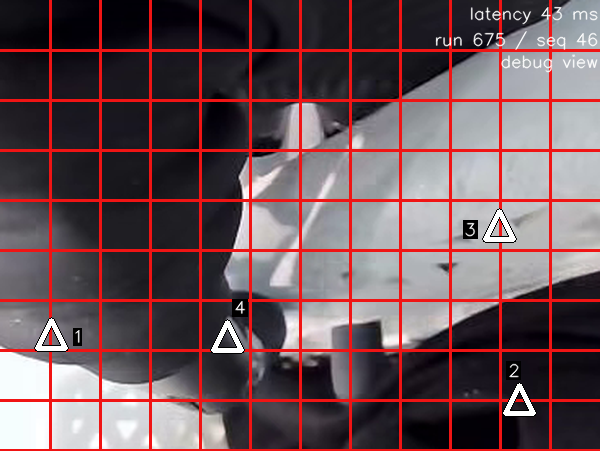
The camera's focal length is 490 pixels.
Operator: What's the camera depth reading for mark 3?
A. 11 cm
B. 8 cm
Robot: B
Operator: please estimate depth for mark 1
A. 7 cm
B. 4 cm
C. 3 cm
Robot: A
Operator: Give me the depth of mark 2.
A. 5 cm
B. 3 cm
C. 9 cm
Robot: C
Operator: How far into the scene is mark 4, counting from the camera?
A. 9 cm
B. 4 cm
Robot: A
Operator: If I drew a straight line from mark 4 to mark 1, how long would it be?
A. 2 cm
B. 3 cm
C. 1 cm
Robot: B
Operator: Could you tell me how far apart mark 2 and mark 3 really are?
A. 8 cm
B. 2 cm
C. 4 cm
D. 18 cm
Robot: C
